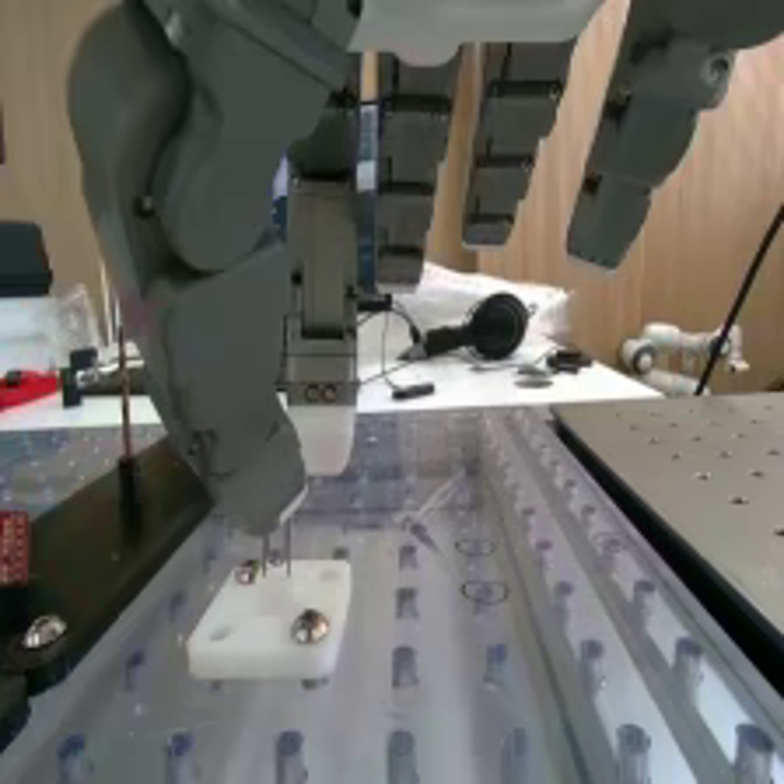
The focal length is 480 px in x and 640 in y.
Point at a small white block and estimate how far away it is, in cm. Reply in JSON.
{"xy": [246, 635], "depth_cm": 12.7}
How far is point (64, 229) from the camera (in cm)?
261.9
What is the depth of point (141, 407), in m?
0.750
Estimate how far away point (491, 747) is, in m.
0.102
